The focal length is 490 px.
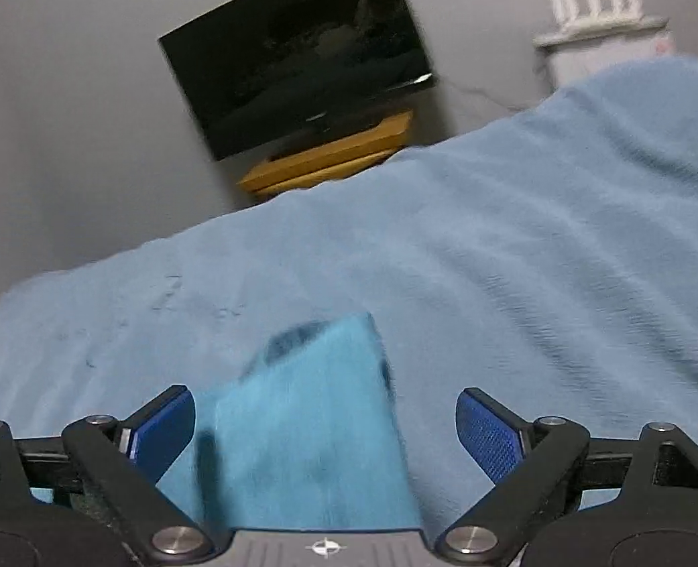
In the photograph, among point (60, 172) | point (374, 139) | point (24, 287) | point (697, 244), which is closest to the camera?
point (697, 244)

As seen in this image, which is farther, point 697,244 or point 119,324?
point 119,324

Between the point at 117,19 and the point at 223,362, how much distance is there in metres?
1.786

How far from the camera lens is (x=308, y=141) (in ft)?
5.222

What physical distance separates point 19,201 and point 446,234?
2229mm

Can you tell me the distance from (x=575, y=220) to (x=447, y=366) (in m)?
0.190

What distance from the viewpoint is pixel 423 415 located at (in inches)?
12.11

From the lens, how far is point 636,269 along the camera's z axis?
32.9cm

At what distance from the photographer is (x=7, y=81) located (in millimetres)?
1793

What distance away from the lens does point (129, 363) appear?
491 millimetres

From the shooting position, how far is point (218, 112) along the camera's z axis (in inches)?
62.86

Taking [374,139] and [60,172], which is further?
[60,172]

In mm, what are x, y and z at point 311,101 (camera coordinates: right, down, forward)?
(-117, -584, 1544)

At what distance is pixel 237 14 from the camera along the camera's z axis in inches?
55.85

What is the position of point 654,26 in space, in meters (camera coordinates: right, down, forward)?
(0.946, -0.773, 1.183)

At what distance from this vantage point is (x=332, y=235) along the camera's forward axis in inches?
23.21

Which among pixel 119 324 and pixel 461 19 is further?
pixel 461 19

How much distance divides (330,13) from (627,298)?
1.385 meters

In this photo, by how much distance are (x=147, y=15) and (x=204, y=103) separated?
0.480 meters

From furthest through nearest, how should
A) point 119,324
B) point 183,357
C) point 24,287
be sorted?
point 24,287 > point 119,324 > point 183,357

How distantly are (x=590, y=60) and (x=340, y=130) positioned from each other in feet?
2.712

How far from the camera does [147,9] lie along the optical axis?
158.5cm

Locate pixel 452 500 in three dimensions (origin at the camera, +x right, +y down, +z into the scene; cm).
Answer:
(5.5, 11.3, 24.2)
